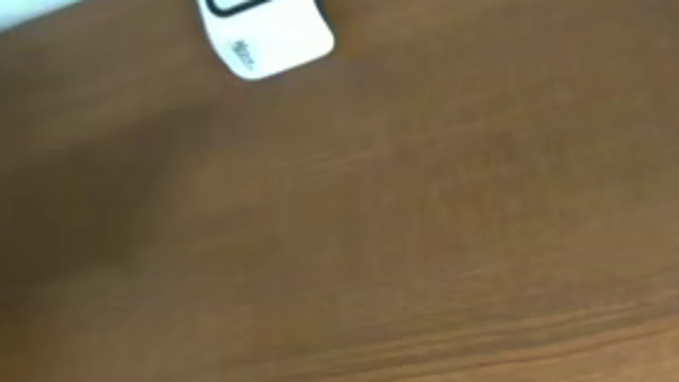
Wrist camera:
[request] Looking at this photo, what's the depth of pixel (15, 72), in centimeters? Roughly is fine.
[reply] 78 centimeters
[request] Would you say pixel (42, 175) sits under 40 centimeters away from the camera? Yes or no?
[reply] No
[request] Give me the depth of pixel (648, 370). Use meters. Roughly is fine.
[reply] 0.49 meters
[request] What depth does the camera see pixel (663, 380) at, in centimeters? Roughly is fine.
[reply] 49 centimeters
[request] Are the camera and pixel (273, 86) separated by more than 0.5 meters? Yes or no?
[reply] Yes
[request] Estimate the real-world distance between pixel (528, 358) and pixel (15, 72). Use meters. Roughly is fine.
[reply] 0.55 meters
